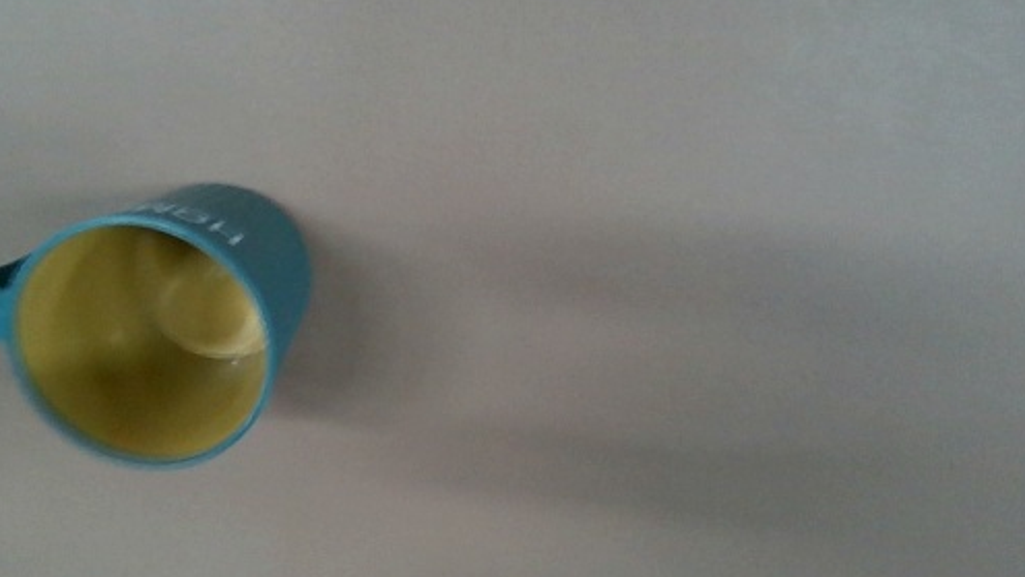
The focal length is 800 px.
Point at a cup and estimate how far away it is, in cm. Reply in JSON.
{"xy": [153, 333], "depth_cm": 33.2}
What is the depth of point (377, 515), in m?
0.359
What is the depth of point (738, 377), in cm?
33.3
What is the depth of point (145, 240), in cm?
32.5
